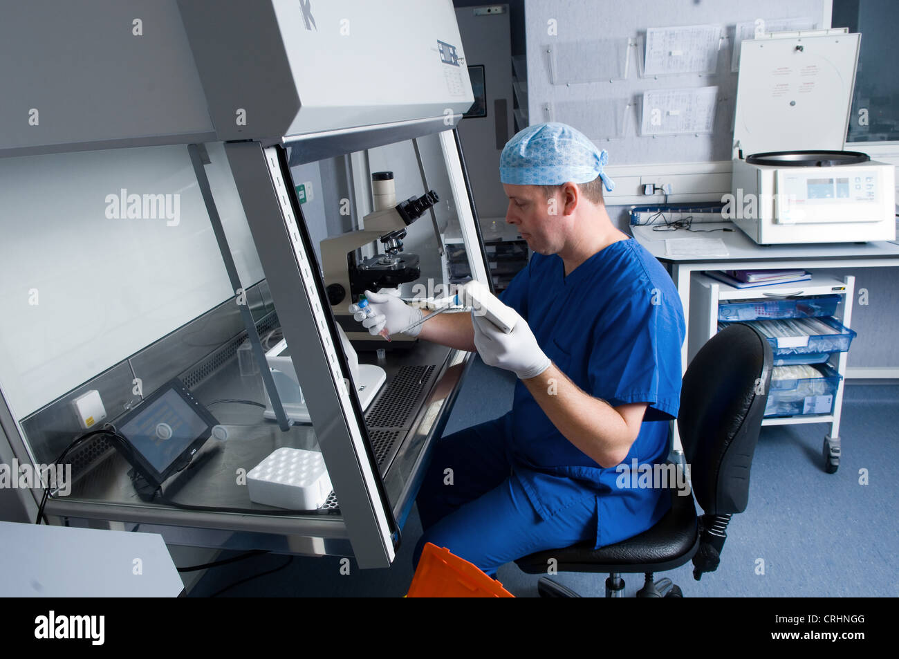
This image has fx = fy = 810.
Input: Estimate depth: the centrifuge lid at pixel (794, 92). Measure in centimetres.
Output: 311.7 centimetres
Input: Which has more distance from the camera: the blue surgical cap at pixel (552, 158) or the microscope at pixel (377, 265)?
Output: the microscope
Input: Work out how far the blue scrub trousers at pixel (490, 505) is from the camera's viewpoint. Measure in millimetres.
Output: 1771 millimetres
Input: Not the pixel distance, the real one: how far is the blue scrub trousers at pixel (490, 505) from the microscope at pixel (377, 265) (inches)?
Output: 28.4 inches
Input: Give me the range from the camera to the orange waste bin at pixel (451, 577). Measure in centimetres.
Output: 148.3 centimetres
